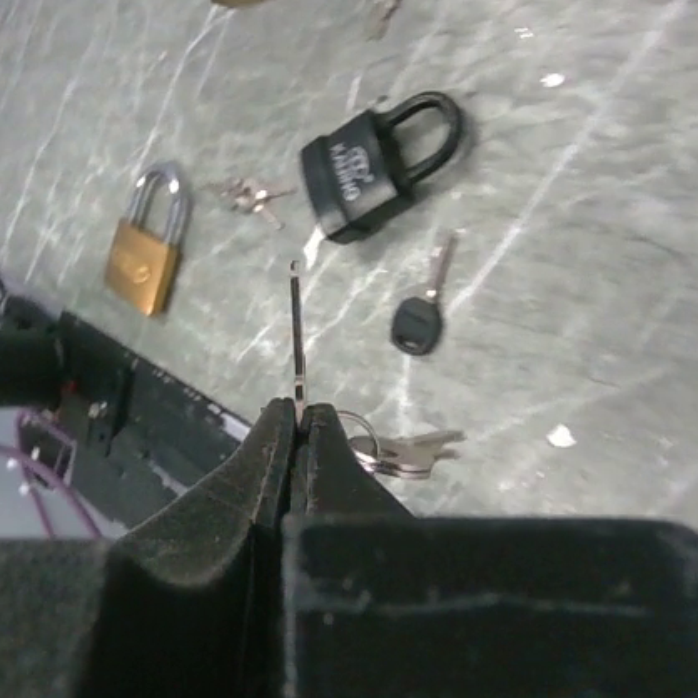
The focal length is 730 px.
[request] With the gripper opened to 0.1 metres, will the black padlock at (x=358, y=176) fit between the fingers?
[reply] yes
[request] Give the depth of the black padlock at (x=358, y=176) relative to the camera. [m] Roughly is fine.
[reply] The camera is 0.37 metres from the black padlock at (x=358, y=176).
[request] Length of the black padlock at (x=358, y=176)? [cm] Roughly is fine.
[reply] Maybe 9 centimetres.
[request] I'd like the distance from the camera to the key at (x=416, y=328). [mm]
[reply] Somewhere near 365 millimetres.
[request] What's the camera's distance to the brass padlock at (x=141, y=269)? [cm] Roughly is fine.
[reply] 51 centimetres.
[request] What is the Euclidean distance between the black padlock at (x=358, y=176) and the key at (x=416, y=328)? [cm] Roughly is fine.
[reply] Around 8 centimetres.
